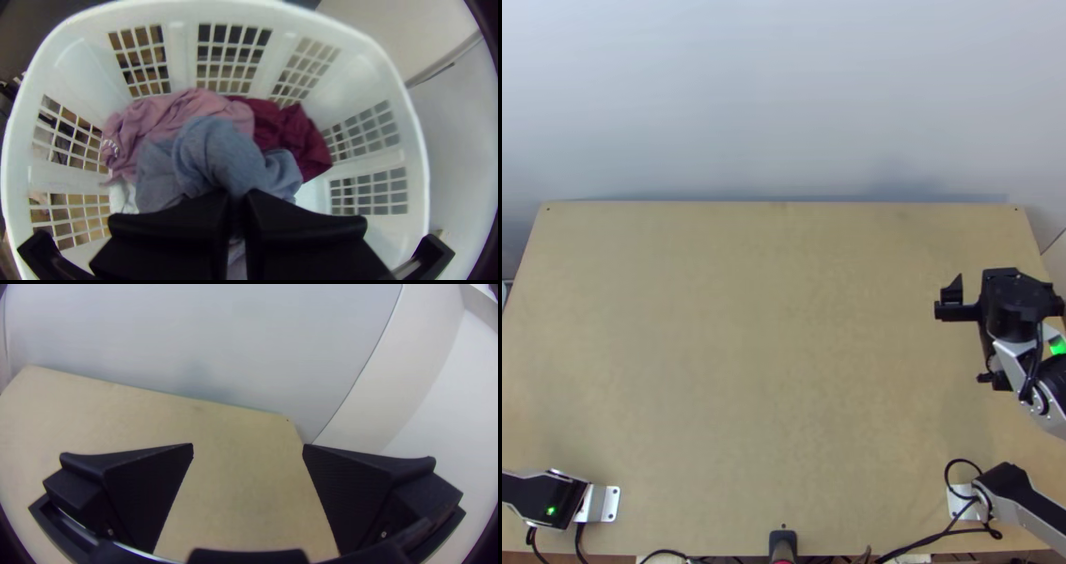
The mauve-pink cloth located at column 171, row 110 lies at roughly 0.301 metres from the camera.
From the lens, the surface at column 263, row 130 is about 0.347 metres away.
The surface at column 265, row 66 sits 0.279 metres from the camera.
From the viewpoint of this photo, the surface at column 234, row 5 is 0.167 metres away.
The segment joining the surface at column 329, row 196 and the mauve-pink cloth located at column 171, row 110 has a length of 0.377 metres.
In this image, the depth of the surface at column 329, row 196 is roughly 0.357 metres.
